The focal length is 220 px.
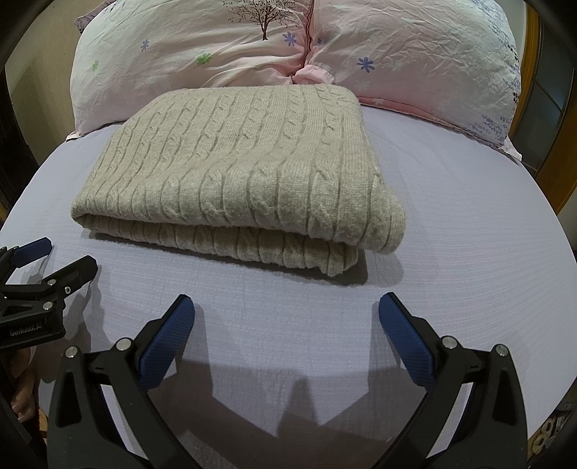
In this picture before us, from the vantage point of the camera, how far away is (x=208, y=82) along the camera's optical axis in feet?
0.802

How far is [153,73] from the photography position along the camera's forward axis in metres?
0.217

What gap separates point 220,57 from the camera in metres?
0.221

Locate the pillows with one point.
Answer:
(415, 54)

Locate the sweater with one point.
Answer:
(238, 173)

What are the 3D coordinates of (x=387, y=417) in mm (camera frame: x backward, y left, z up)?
(-79, -53, -94)

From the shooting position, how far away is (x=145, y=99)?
25.0cm

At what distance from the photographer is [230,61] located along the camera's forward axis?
229mm

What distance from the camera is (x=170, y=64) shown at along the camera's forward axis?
21.3cm

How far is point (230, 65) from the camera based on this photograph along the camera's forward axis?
0.764ft

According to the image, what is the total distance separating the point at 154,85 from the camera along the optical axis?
0.235 m
